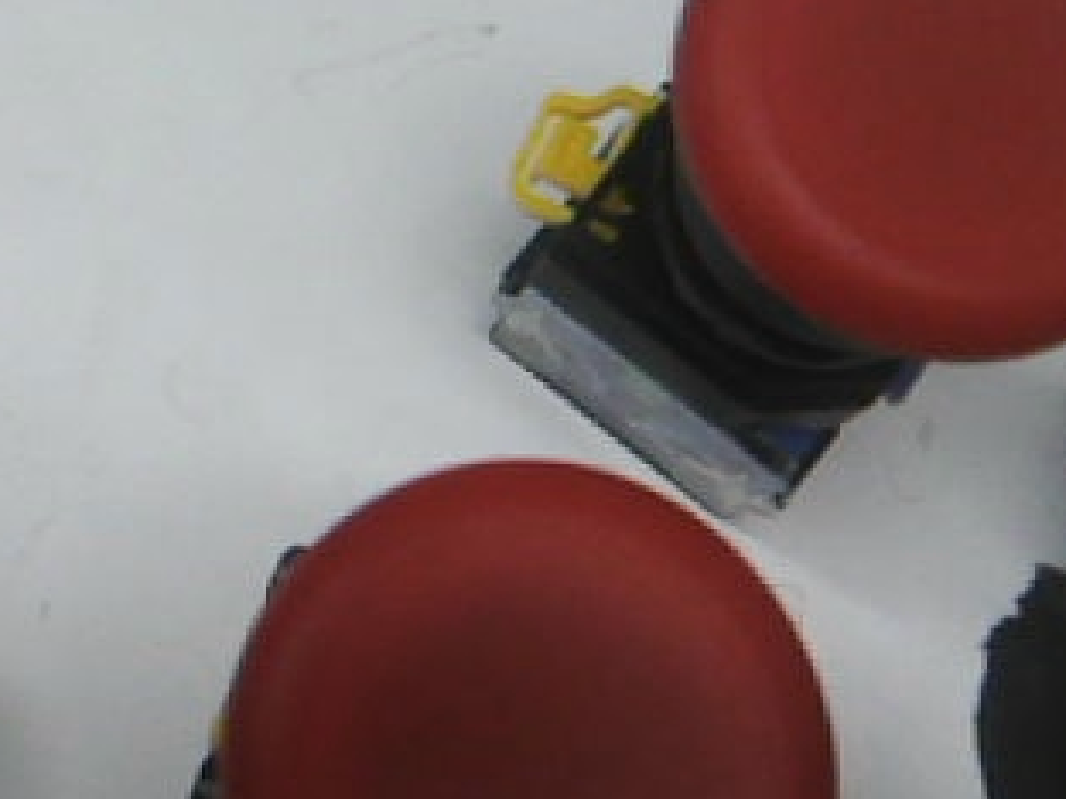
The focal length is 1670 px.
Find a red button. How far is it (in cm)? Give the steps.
Position in the image: (524, 769)
Opposite edges: (223, 780), (831, 780)
Apparent size = 831 - 223 = 608 px
True size ~ 3.8 cm
Distance from the camera = focal length * true size / apparent size = 1670 * 3.8 / 608 = 10.4 cm
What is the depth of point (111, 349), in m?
0.183
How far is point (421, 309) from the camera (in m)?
0.187
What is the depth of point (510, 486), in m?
0.110
